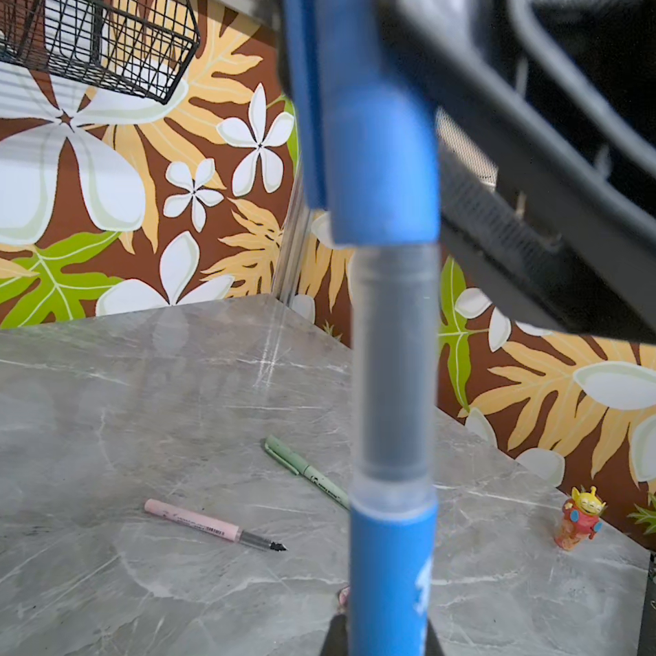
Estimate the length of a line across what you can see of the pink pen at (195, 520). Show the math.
True size ≈ 12.4 cm
Opposite edges: (145, 503), (285, 550)
Size in pixels = √((285 - 145)² + (550 - 503)²) = 148 px
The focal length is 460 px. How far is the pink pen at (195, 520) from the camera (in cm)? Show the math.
Depth = focal length · true size / size in pixels = 460 · 12.4 / 148 = 38.5 cm
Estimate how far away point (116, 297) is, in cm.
62.6
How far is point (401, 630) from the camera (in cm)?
6.4
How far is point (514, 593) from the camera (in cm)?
45.5
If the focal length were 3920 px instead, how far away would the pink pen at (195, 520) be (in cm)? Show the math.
Depth = focal length · true size / size in pixels = 3920 · 12.4 / 148 = 328.4 cm
